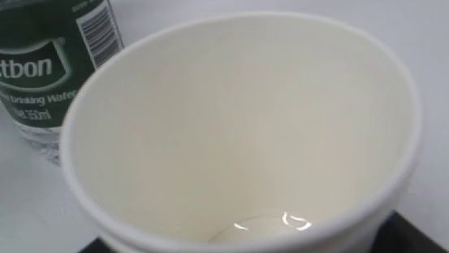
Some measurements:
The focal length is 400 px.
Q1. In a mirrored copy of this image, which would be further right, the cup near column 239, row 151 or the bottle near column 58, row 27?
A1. The bottle

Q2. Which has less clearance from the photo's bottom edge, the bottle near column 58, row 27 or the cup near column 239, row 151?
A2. The cup

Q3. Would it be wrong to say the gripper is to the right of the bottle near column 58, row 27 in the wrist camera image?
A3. No

